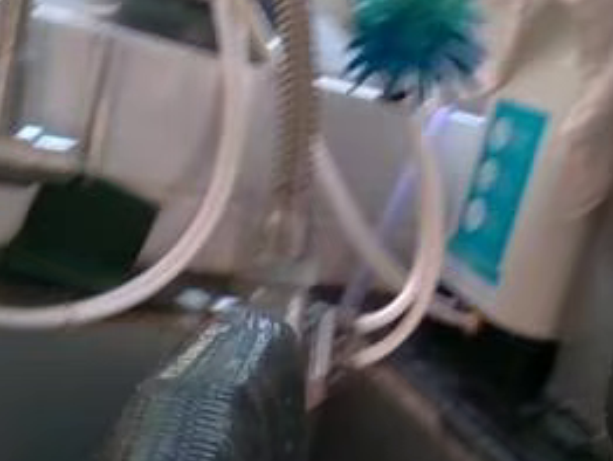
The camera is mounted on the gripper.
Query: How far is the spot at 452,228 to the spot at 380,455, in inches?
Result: 6.5
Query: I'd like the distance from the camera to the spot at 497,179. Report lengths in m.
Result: 0.558
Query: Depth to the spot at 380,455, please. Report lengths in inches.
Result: 19.8
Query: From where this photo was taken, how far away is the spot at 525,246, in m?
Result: 0.528
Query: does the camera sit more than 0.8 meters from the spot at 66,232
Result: No.
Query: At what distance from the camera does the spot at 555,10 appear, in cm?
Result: 51.7
